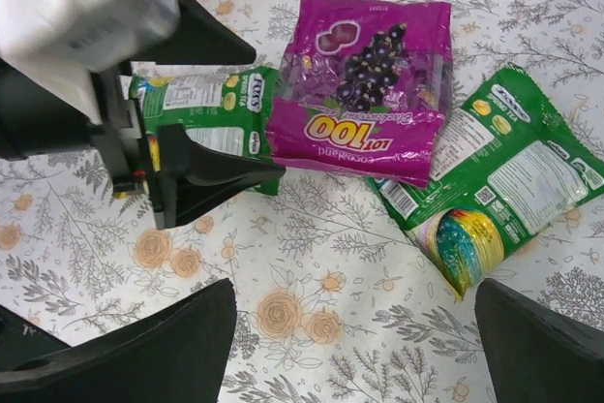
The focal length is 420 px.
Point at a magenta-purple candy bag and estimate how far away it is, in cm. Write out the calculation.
Pixel: (363, 96)
Edge pixels: (282, 71), (451, 97)
Span in pixels = √((451 - 282)² + (97 - 71)²) = 171 px
True span ≈ 14.6 cm
Distance = focal length × true span / span in pixels = 420 × 14.6 / 171 = 35.9 cm
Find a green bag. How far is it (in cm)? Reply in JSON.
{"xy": [221, 107], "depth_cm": 39.7}
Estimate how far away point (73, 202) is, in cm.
43.3
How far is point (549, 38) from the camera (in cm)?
38.0
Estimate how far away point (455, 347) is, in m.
0.328
